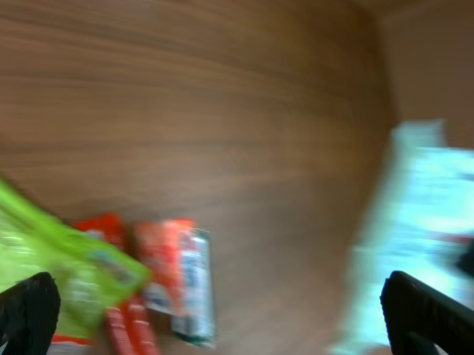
**Question:** Up or down, going by the wrist camera, to point the end effector at the red packet at 128,324?
**Answer:** down

**Question:** The red packet at 128,324, left of the hand or right of it?
**Answer:** left

**Question:** The red packet at 128,324: still ahead of the fingertips after they advance 7cm in the direction they face? Reply YES or NO.
**Answer:** YES

